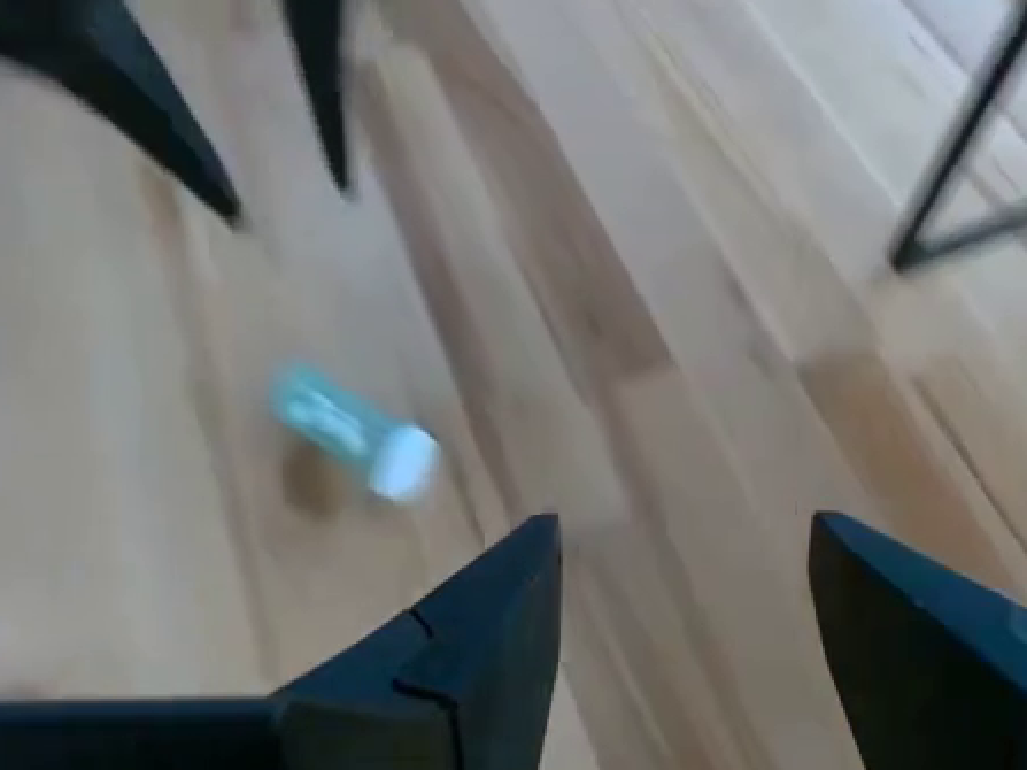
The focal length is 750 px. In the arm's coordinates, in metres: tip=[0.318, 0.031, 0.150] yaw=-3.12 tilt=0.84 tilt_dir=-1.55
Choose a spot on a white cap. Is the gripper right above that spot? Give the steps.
White cap: pixel (407, 460)
Going straight down, the gripper lands at: (656, 691)
Gap right in the image ≈ -0.092 m
Gap up in the image ≈ 0.078 m
Image right, in the arm's axes = (cos(yaw), sin(yaw)) = (cos(-3.12), sin(-3.12)) = (-1.000, -0.022)
Image up, in the arm's axes = (-sin(yaw), cos(yaw)) = (0.022, -1.000)
Move = gap right * image right + gap up * image up = -0.092 * (-1.000, -0.022) + 0.078 * (0.022, -1.000) = (0.094, -0.076) m
Goal = tip + move = (0.318, 0.031) + (0.094, -0.076) = (0.412, -0.045) m
Distance to move = sqrt(0.094^2 + (-0.076)^2) = 0.121 m
Lined up (within 0.02 m)? 0.121 >= 0.02, so no
